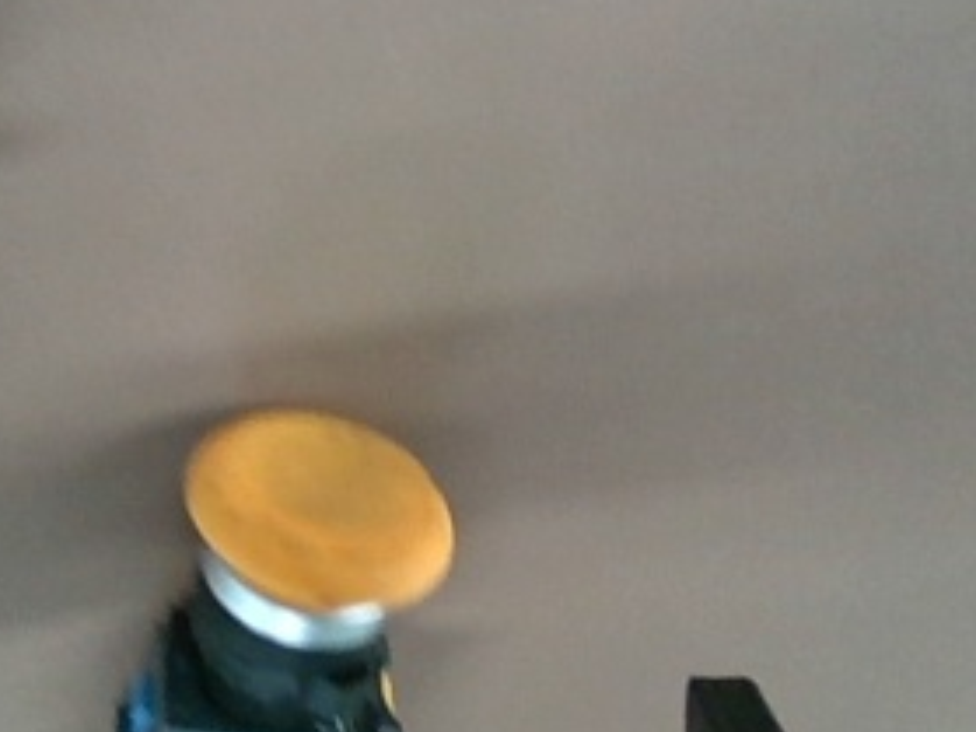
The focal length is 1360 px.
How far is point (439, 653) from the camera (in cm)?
22.8
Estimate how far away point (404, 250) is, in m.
0.20
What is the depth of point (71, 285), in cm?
19.3
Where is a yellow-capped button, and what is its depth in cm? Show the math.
Position in the image: (316, 509)
Edge pixels: (190, 511), (449, 511)
Size in pixels = 449 - 190 = 259 px
Physical size ≈ 3.7 cm
Distance = focal length × physical size / size in pixels = 1360 × 3.7 / 259 = 19.4 cm
